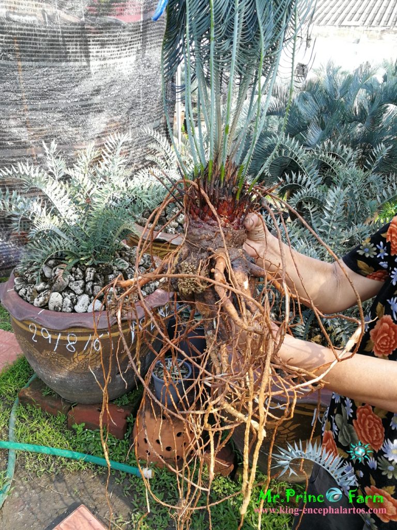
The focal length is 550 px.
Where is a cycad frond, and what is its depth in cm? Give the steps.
Location: (317, 458)
Edges: (279, 450), (354, 473)
Apparent size = sqrt((354 - 279)**2 + (473 - 450)**2) = 78 px
Real size ~ 22.0 cm
Distance from the camera = focal length * real size / apparent size = 550 * 22.0 / 78 = 155.1 cm
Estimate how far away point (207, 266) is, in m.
1.43
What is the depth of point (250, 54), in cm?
138.9
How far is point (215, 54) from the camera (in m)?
1.37
